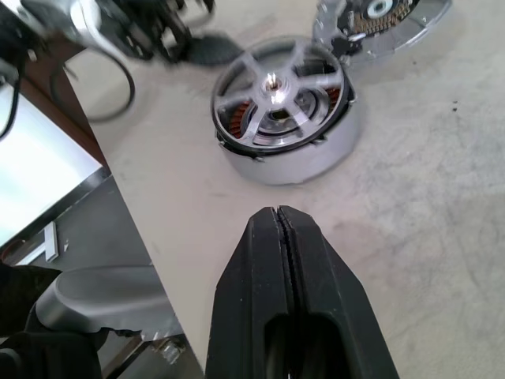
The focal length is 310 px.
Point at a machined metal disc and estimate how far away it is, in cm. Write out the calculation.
Location: (278, 98)
Opposite edges: (215, 124), (341, 66)
Size in pixels = sqrt((341 - 215)**2 + (124 - 66)**2) = 139 px
Physical size ~ 8.2 cm
Distance = focal length * physical size / size in pixels = 310 * 8.2 / 139 = 18.3 cm
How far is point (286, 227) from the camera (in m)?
0.081
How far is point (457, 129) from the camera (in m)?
0.167
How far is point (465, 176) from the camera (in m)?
0.150
